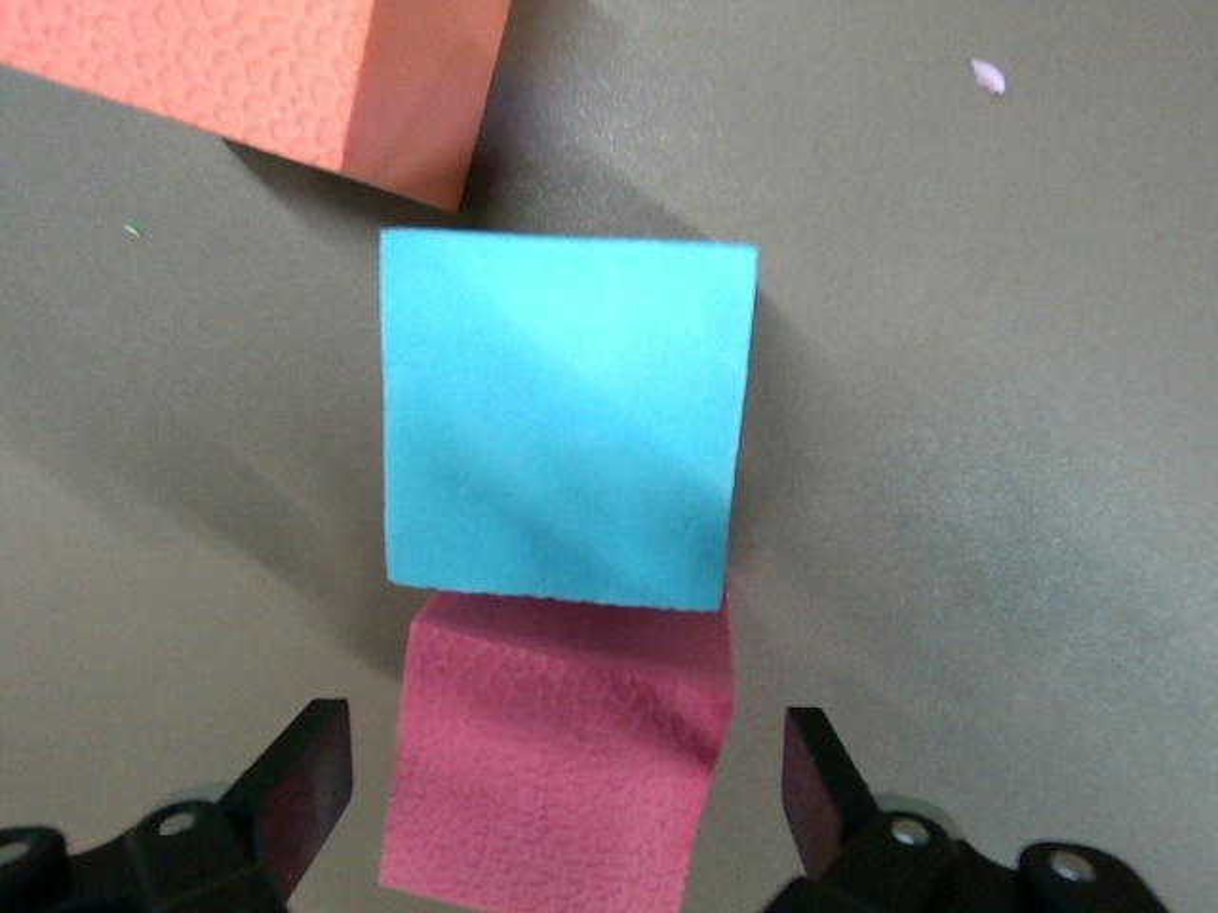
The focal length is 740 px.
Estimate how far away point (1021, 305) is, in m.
0.165
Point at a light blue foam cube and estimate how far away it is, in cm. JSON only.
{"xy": [556, 413], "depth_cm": 12.0}
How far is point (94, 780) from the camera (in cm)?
22.0
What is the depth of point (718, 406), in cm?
11.8
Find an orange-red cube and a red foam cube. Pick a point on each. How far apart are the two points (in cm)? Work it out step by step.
Orange-red cube: at (267, 80), depth ≈ 10.8 cm
Red foam cube: at (556, 773), depth ≈ 13.5 cm
Gap in the image plane ≈ 12.0 cm
Depth gap = 13.5 - 10.8 = 2.7 cm
Total distance = √(gap in the image plane² + depth gap²) = √(12.0² + 2.7²) = 12.3 cm
